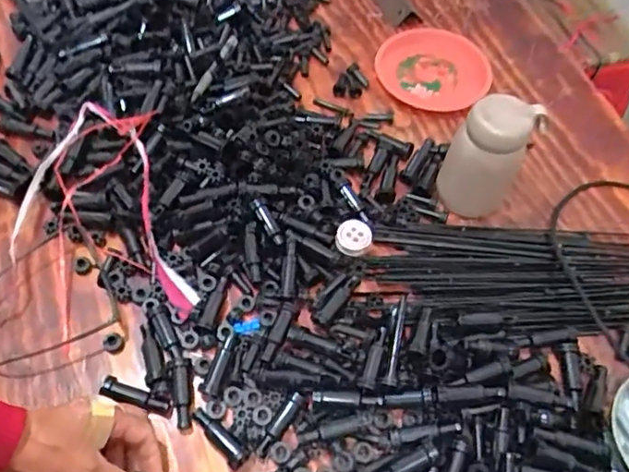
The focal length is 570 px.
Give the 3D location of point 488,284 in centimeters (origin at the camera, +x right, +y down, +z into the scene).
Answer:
(19.4, 5.4, 63.5)

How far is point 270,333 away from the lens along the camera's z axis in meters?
0.58

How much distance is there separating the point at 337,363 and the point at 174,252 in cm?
22.2

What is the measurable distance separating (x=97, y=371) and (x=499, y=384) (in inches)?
15.51

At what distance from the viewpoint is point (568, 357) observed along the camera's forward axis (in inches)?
23.11

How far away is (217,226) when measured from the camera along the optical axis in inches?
24.91

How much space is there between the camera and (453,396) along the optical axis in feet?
1.75

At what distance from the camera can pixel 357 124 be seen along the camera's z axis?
0.77 m

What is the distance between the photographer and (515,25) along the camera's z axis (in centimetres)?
96.1

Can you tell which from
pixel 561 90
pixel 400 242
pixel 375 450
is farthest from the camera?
pixel 561 90

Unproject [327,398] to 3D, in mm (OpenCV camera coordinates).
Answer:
(12, 155, 539)

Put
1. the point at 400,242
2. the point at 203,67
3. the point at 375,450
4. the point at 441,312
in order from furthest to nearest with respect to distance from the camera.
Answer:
the point at 203,67 → the point at 400,242 → the point at 441,312 → the point at 375,450

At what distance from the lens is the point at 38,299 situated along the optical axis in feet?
2.00

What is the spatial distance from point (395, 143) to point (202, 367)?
0.38 meters

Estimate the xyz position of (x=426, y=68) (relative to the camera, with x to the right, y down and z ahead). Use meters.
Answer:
(0.166, -0.248, 0.852)

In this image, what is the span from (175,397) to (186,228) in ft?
0.62

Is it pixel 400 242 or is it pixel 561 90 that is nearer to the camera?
pixel 400 242

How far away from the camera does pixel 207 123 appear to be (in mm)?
697

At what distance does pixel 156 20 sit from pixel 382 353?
54.5 centimetres

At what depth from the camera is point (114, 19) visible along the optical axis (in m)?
0.79

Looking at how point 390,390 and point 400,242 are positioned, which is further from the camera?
point 400,242

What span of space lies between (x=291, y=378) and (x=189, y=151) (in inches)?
11.75

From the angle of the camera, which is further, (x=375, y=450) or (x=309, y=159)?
(x=309, y=159)
